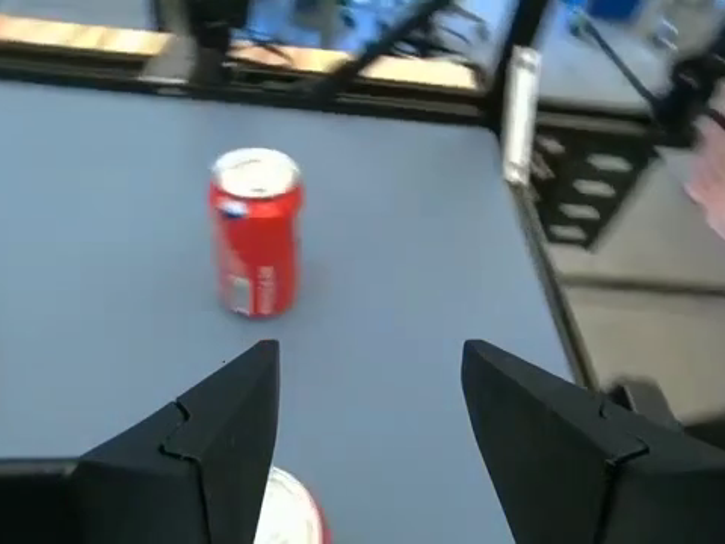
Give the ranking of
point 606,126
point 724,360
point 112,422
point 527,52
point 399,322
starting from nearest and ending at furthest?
1. point 112,422
2. point 399,322
3. point 527,52
4. point 606,126
5. point 724,360

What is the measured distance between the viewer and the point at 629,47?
3.303 metres

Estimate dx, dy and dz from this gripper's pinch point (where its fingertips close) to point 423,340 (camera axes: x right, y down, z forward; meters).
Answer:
(0.051, 0.041, 0.327)

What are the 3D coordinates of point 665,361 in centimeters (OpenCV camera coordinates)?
(96.8, 29.0, 163.3)

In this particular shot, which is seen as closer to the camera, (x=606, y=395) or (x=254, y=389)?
(x=254, y=389)

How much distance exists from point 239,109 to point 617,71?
303.3 cm

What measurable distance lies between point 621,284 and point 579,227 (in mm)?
1278

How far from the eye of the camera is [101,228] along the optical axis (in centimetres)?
47.0

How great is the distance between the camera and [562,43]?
3215 millimetres

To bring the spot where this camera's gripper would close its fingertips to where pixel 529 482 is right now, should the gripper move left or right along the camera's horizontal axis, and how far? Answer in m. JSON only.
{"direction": "right", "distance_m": 0.025}

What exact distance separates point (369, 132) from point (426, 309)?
30.7 cm

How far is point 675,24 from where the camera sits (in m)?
3.412

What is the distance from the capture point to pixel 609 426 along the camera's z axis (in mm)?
69

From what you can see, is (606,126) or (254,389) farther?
(606,126)

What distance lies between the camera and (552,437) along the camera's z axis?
7.3 centimetres

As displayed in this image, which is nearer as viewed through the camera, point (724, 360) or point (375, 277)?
point (375, 277)

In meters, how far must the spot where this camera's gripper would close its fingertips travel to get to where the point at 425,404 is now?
0.297

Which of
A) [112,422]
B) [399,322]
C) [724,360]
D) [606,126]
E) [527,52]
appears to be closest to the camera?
[112,422]

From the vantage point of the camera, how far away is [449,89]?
661mm

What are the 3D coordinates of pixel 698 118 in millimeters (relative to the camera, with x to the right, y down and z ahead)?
(438, -201, 671)

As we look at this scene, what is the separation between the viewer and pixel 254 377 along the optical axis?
0.272ft

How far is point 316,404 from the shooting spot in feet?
1.230

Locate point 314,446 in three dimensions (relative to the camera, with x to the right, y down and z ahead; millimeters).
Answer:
(-35, 126, 349)

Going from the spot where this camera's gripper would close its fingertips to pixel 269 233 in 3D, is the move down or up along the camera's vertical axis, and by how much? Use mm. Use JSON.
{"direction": "up", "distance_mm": 46}

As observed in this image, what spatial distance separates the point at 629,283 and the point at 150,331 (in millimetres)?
1893

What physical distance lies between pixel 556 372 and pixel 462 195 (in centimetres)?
24.9

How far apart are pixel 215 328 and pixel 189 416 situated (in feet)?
1.172
